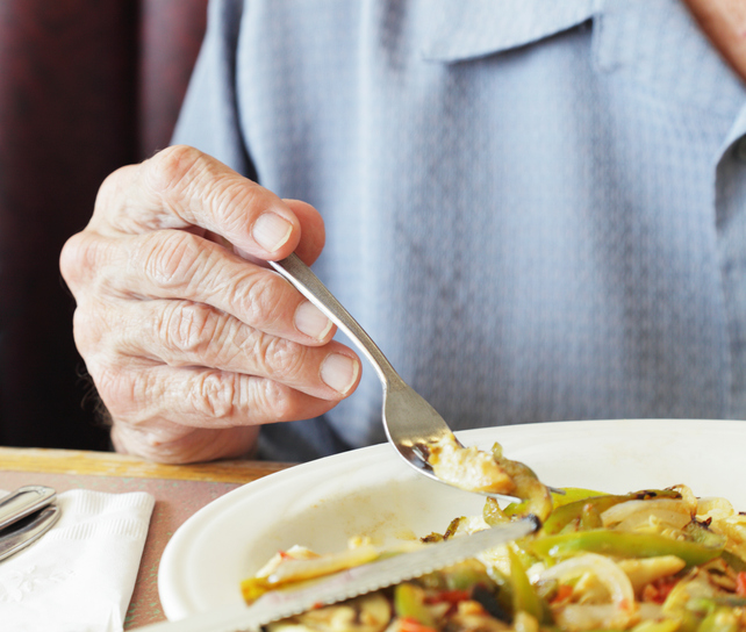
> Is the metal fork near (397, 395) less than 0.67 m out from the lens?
Yes.
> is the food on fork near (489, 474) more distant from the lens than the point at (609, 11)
No.
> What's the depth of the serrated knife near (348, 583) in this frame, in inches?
It's about 10.3 in away.
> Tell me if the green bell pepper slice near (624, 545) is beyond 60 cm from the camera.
No.
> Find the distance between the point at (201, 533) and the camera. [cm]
Approximately 29.7 cm.
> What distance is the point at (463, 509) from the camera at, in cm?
36.5 cm, roughly.
